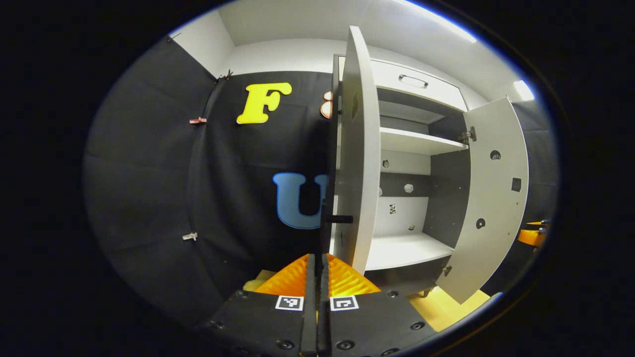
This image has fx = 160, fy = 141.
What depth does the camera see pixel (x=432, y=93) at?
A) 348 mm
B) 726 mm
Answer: A
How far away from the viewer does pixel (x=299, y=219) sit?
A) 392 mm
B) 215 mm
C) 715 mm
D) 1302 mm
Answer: C
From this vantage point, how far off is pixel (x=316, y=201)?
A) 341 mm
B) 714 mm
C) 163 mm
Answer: B
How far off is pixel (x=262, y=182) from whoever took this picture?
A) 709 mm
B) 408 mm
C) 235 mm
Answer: A
